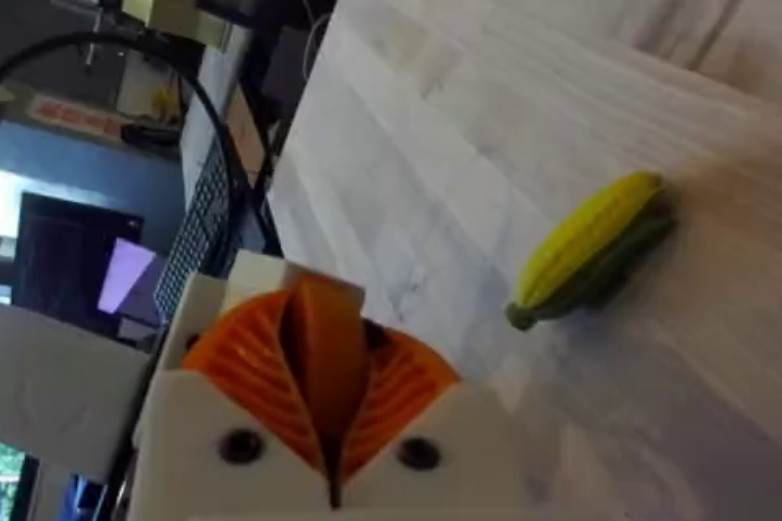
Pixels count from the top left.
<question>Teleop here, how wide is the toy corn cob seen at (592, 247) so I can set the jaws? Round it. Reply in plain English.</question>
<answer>The physical width of the toy corn cob seen at (592, 247) comes out to 4 cm.</answer>
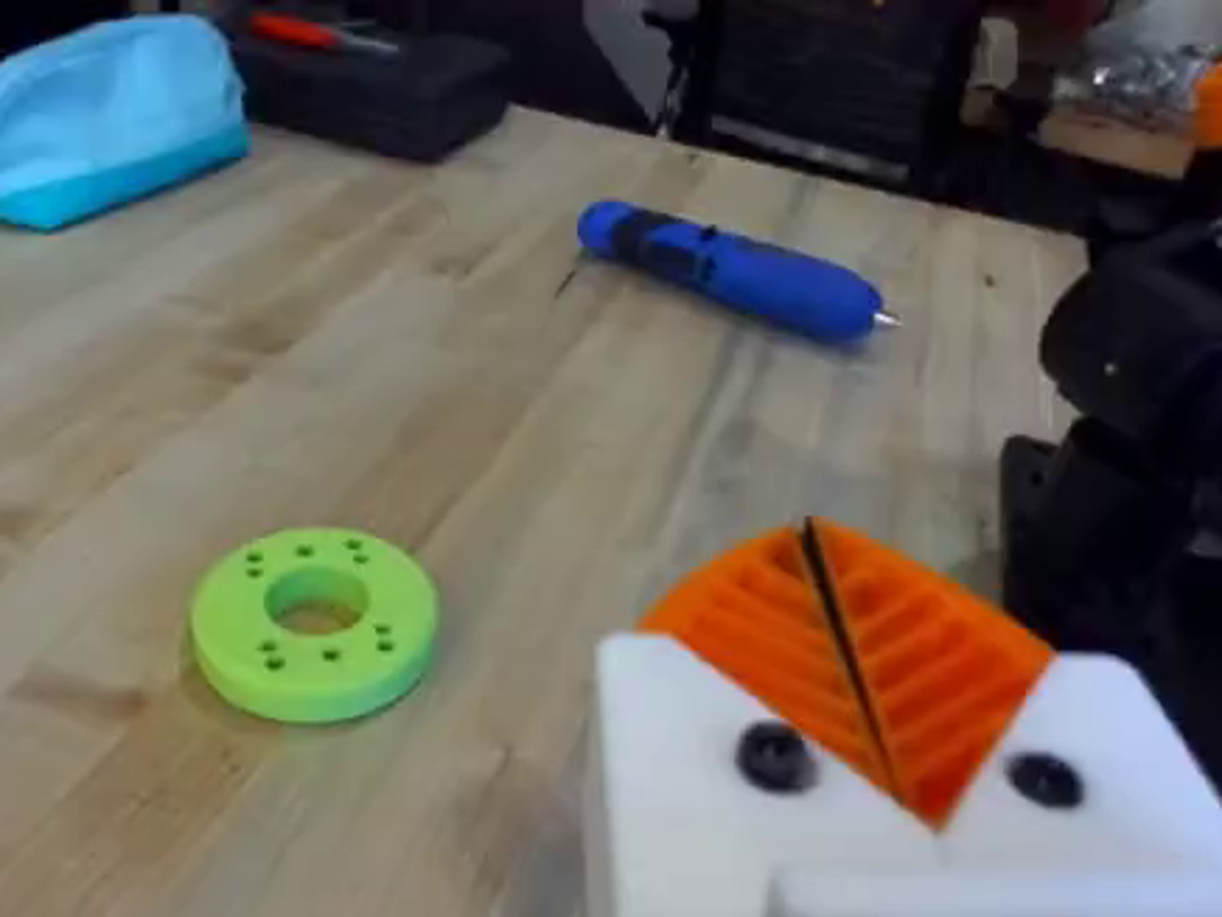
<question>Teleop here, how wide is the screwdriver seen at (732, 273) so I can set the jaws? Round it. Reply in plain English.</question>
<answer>The physical width of the screwdriver seen at (732, 273) comes out to 4 cm.</answer>
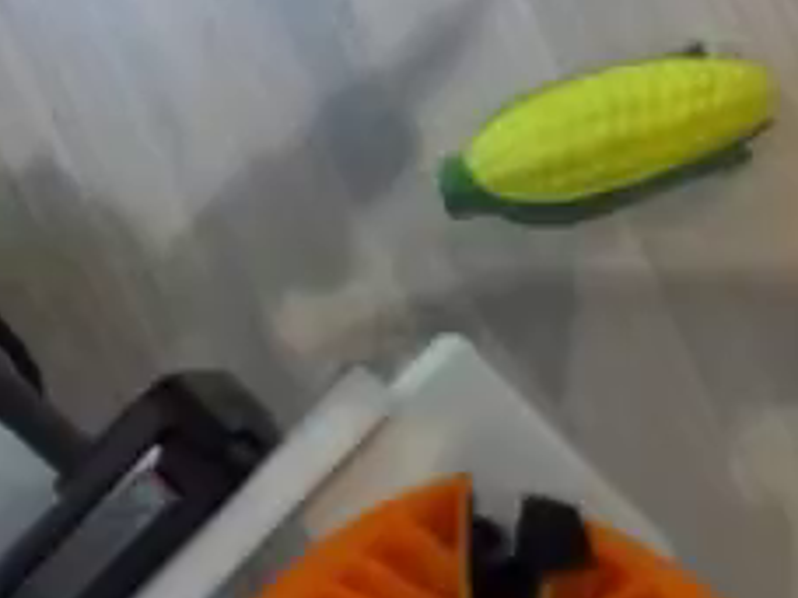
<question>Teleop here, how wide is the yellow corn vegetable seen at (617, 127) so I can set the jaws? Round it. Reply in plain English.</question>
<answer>The physical width of the yellow corn vegetable seen at (617, 127) comes out to 4 cm.</answer>
